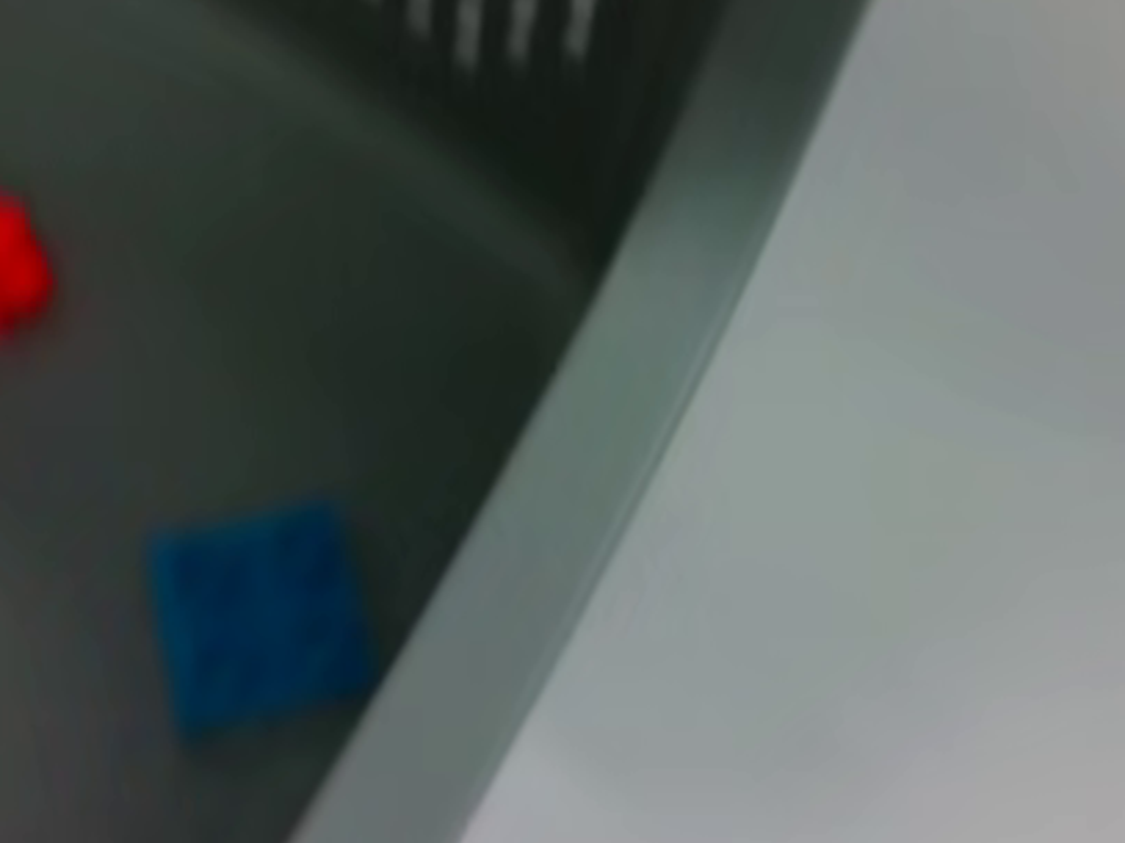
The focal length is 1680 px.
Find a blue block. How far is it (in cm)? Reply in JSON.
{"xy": [258, 595], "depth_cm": 26.9}
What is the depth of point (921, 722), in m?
0.279
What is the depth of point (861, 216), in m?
0.309
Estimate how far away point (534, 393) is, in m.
0.288
